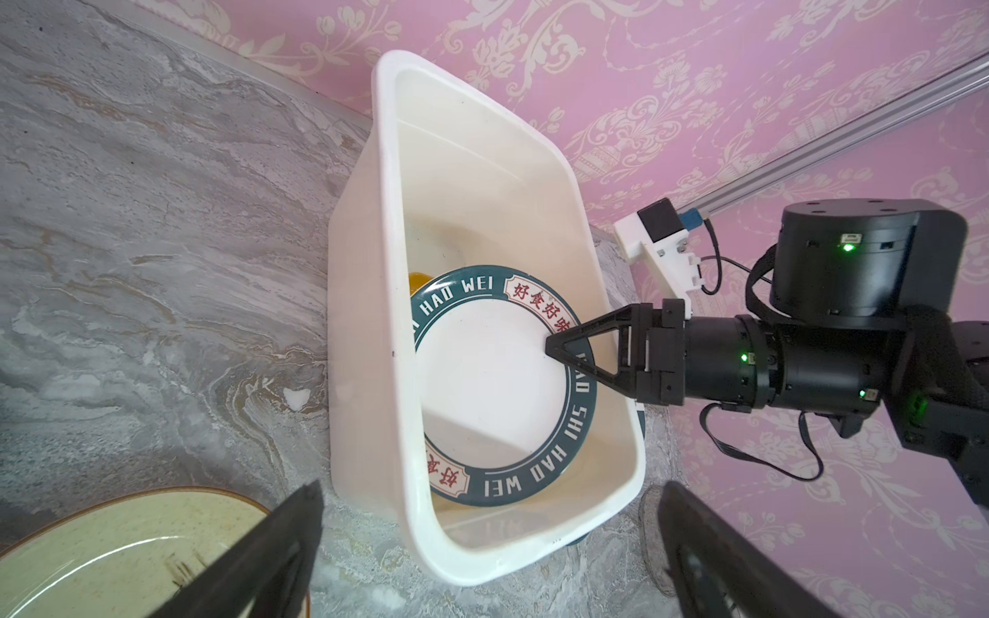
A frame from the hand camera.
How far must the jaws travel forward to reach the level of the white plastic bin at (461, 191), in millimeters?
Approximately 343 millimeters
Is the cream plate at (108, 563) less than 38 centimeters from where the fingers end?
Yes
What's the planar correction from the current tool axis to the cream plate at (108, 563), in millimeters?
Left by 225 millimeters, down by 133 millimeters
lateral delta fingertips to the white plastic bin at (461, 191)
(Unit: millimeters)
Left by 28 millimeters
